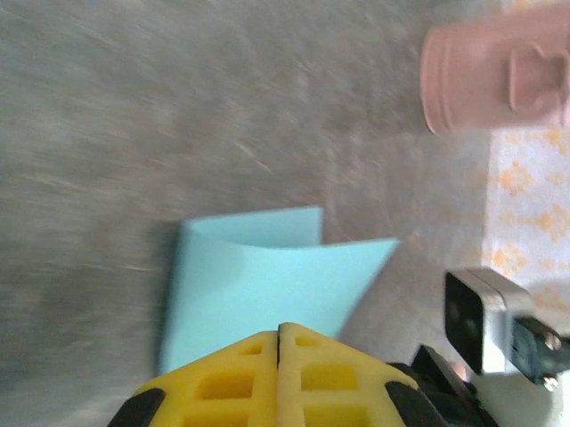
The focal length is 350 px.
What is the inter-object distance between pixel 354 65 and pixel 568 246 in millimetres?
568

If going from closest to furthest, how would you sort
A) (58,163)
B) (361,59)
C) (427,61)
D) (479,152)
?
1. (58,163)
2. (361,59)
3. (427,61)
4. (479,152)

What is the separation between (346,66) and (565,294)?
1.979 feet

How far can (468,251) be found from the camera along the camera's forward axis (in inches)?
19.89

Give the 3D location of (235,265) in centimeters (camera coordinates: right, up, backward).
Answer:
(-1.7, -2.0, -13.5)

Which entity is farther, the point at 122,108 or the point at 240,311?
the point at 240,311

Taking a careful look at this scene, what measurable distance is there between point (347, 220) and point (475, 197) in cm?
38.6

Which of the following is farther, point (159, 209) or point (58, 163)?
point (159, 209)

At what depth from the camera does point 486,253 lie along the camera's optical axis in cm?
62.8

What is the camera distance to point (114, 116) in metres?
0.098

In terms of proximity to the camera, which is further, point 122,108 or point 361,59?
point 361,59

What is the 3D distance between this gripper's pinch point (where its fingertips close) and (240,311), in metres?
0.051

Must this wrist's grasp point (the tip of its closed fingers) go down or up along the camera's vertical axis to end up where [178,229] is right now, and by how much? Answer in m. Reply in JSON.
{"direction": "up", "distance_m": 0.030}

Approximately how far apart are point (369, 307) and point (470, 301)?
88 millimetres

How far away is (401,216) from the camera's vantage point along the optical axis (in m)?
0.278

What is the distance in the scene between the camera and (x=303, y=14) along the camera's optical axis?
16.0cm

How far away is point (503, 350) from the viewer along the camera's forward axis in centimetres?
15.6

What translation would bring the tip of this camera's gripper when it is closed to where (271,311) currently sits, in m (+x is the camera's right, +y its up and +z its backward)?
(-0.005, -0.009, -0.062)

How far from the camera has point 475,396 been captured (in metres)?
0.183

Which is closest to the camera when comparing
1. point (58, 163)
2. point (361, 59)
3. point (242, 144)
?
point (58, 163)

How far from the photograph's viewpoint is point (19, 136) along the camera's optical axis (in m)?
0.081

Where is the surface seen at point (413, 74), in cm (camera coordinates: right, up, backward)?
(10.5, 11.1, -27.5)

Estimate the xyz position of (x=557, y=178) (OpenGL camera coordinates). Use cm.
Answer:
(44.6, 5.8, -56.0)

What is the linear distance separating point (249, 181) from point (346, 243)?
0.302 feet

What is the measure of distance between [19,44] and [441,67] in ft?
0.933

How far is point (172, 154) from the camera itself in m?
0.113

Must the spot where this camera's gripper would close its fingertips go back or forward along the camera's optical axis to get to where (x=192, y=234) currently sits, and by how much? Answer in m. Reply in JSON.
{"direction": "forward", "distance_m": 0.027}
